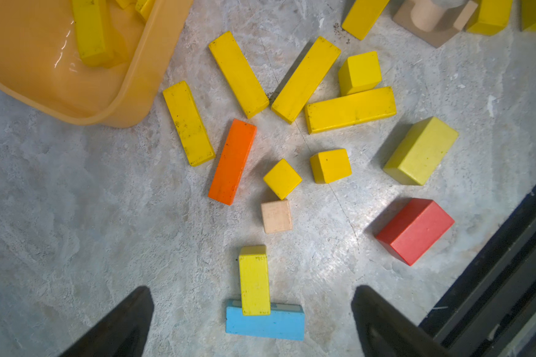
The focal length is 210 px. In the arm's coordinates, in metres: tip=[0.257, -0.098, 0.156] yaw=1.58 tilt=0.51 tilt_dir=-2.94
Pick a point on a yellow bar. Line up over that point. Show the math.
Yellow bar: at (312, 70)
Going straight down, the gripper lands at: (264, 231)
Gap right in the picture ≈ 0.052 m
Gap up in the picture ≈ 0.161 m
Picture right, in the arm's axes = (cos(yaw), sin(yaw)) = (cos(1.58), sin(1.58)) = (-0.009, 1.000)
Picture up, in the arm's axes = (-sin(yaw), cos(yaw)) = (-1.000, -0.009)
Move = gap right · picture right + gap up · picture up = 0.052 · (-0.009, 1.000) + 0.161 · (-1.000, -0.009) = (-0.161, 0.051) m
New position = tip + move = (0.257, -0.098) + (-0.161, 0.051) = (0.096, -0.047) m
Distance to move = √((-0.161)² + 0.051²) = 0.169 m
Already lined up (within 0.02 m)? 0.169 ≥ 0.02, so no
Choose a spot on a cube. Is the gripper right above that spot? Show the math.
Cube: at (422, 221)
Going straight down, the gripper lands at: (264, 231)
Gap right in the picture ≈ 0.152 m
Gap up in the picture ≈ 0.010 m
Picture right, in the arm's axes = (cos(yaw), sin(yaw)) = (cos(1.58), sin(1.58)) = (-0.009, 1.000)
Picture up, in the arm's axes = (-sin(yaw), cos(yaw)) = (-1.000, -0.009)
Move = gap right · picture right + gap up · picture up = 0.152 · (-0.009, 1.000) + 0.010 · (-1.000, -0.009) = (-0.011, 0.152) m
New position = tip + move = (0.257, -0.098) + (-0.011, 0.152) = (0.246, 0.054) m
Distance to move = √((-0.011)² + 0.152²) = 0.152 m
Lined up (within 0.02 m)? 0.152 ≥ 0.02, so no
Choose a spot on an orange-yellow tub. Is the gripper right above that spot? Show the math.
Orange-yellow tub: at (35, 66)
Going straight down, the gripper lands at: (264, 231)
Gap right in the picture ≈ -0.265 m
Gap up in the picture ≈ 0.173 m
Picture right, in the arm's axes = (cos(yaw), sin(yaw)) = (cos(1.58), sin(1.58)) = (-0.009, 1.000)
Picture up, in the arm's axes = (-sin(yaw), cos(yaw)) = (-1.000, -0.009)
Move = gap right · picture right + gap up · picture up = -0.265 · (-0.009, 1.000) + 0.173 · (-1.000, -0.009) = (-0.171, -0.267) m
New position = tip + move = (0.257, -0.098) + (-0.171, -0.267) = (0.086, -0.365) m
Distance to move = √((-0.171)² + (-0.267)²) = 0.317 m
Lined up (within 0.02 m)? 0.317 ≥ 0.02, so no
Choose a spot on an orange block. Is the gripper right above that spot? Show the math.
Orange block: at (242, 133)
Going straight down, the gripper lands at: (264, 231)
Gap right in the picture ≈ -0.025 m
Gap up in the picture ≈ 0.097 m
Picture right, in the arm's axes = (cos(yaw), sin(yaw)) = (cos(1.58), sin(1.58)) = (-0.009, 1.000)
Picture up, in the arm's axes = (-sin(yaw), cos(yaw)) = (-1.000, -0.009)
Move = gap right · picture right + gap up · picture up = -0.025 · (-0.009, 1.000) + 0.097 · (-1.000, -0.009) = (-0.097, -0.026) m
New position = tip + move = (0.257, -0.098) + (-0.097, -0.026) = (0.160, -0.124) m
Distance to move = √((-0.097)² + (-0.026)²) = 0.100 m
Lined up (within 0.02 m)? 0.100 ≥ 0.02, so no
